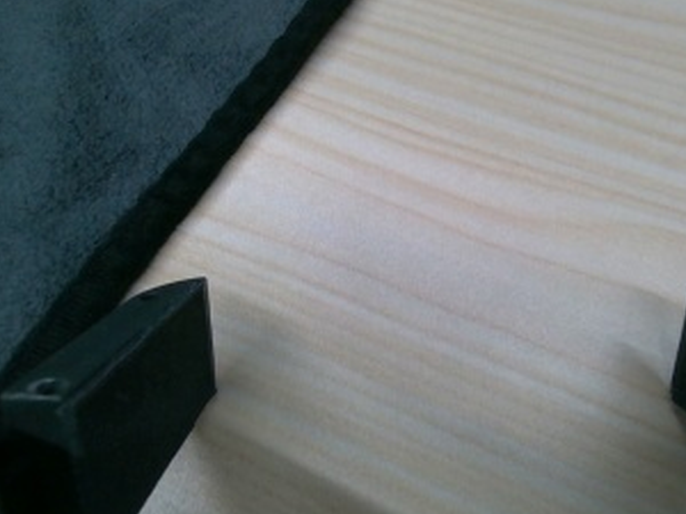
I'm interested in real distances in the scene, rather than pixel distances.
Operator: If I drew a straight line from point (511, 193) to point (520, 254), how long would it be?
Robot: around 1.7 centimetres
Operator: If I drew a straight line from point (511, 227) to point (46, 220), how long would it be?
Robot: around 10.0 centimetres
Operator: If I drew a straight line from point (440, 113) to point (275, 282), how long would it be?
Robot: around 6.4 centimetres
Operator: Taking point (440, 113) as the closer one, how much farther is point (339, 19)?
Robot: around 2.1 centimetres
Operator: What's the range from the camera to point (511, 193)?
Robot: around 11.8 centimetres
